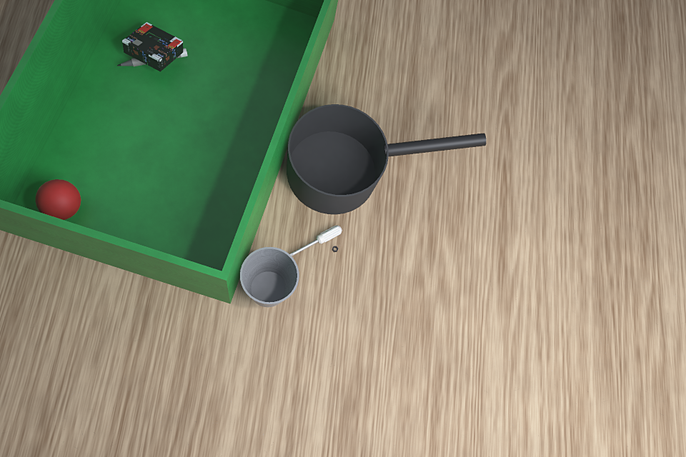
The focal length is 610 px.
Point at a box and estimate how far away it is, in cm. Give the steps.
Position in the image: (153, 46)
Edge pixels: (130, 34), (175, 58)
Size in the image = √((175 - 130)² + (58 - 34)²) = 51 px
Real size ≈ 8.8 cm
Depth = focal length × real size / size in the image = 610 × 8.8 / 51 = 105.3 cm
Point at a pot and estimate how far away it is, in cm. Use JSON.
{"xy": [348, 156], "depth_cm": 111.7}
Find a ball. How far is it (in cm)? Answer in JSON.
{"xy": [58, 199], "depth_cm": 95.4}
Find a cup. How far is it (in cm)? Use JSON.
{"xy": [269, 275], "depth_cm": 102.7}
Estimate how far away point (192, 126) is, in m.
1.093
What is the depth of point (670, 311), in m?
1.116
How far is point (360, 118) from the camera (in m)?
1.061
